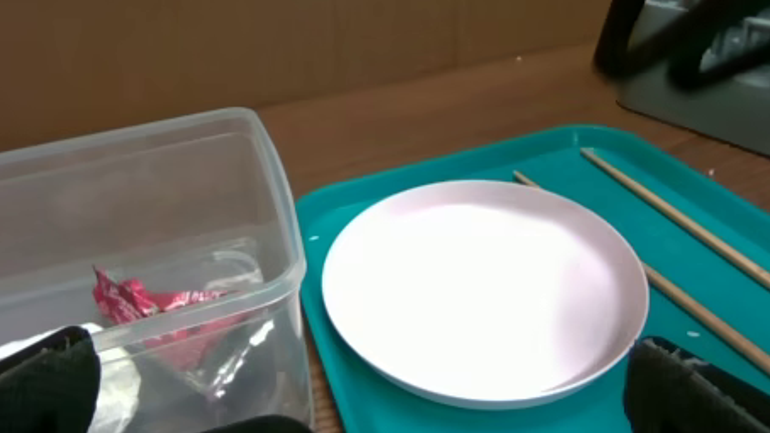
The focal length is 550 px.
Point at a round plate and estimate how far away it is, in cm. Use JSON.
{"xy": [485, 287], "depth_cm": 33.9}
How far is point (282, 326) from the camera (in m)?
0.226
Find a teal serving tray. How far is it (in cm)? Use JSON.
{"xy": [414, 432], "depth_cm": 26.6}
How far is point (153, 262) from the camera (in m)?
0.383
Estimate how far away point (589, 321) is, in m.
0.306
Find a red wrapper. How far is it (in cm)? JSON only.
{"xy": [128, 303], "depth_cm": 34.3}
